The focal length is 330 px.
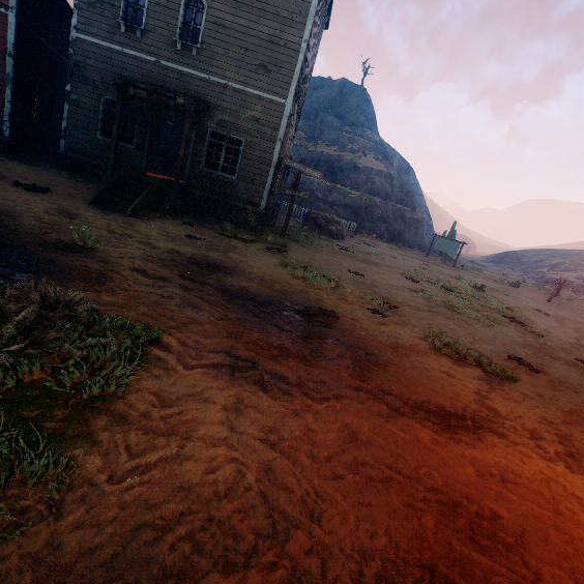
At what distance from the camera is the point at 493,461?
136 inches

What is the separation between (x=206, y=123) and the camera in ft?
40.9

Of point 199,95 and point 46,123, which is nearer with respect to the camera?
point 199,95

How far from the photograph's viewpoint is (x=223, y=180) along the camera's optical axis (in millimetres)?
12997

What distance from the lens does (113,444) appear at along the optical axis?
2.37m

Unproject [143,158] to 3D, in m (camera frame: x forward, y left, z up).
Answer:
(12.74, 5.69, 5.12)

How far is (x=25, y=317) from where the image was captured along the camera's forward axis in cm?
278

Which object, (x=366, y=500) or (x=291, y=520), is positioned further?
(x=366, y=500)

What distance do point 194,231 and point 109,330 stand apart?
23.8 feet

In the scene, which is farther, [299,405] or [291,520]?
[299,405]

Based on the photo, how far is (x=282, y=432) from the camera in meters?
2.97

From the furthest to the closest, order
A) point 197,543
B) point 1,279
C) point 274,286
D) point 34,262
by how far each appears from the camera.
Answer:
point 274,286 > point 34,262 > point 1,279 > point 197,543

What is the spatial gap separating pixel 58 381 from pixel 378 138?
173ft

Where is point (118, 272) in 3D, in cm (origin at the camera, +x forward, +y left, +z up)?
(535, 277, 31)

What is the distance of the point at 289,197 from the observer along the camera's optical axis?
30.1 meters

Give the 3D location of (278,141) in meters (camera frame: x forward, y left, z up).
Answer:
(12.54, 0.52, 5.74)

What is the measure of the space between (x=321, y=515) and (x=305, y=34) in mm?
14082

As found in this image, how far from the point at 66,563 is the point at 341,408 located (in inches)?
99.9

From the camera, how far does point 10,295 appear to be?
9.86 feet

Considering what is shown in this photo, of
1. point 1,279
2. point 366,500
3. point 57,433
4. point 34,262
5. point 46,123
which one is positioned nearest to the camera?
point 57,433

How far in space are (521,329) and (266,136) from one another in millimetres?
11230

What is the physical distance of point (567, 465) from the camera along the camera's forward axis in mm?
3801

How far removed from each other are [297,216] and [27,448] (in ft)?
86.5
